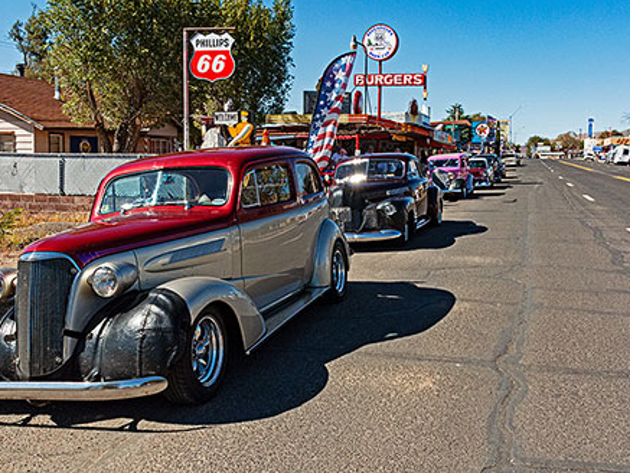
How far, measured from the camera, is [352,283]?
30.7ft

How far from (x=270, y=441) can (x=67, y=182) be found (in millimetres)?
15931

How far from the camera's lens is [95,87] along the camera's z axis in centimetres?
2367

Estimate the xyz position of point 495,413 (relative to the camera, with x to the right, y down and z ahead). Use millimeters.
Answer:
(1175, 1153, 4594)

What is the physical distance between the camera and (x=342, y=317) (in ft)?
23.9

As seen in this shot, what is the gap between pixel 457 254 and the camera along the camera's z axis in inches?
463

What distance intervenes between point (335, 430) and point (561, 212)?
1691 cm

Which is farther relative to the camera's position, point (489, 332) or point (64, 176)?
point (64, 176)

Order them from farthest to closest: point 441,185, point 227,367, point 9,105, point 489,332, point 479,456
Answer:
point 9,105 > point 441,185 > point 489,332 > point 227,367 > point 479,456

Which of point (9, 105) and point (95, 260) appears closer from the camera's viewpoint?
point (95, 260)

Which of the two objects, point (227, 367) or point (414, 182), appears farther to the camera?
point (414, 182)

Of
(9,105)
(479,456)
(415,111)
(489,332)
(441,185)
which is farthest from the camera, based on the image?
(415,111)

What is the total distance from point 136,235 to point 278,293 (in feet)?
6.52

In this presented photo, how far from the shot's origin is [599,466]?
3.83m

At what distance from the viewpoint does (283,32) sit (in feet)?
123

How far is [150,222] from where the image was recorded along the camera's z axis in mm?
5066

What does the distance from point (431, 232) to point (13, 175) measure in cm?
1168

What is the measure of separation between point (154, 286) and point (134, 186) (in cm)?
158

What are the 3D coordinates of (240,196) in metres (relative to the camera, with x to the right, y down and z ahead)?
(-0.63, -0.33, 5.84)

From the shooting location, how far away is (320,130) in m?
16.3

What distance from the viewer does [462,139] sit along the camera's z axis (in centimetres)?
5796

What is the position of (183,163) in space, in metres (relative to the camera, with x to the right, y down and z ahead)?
(-1.16, -0.64, 6.10)

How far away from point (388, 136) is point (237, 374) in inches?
861
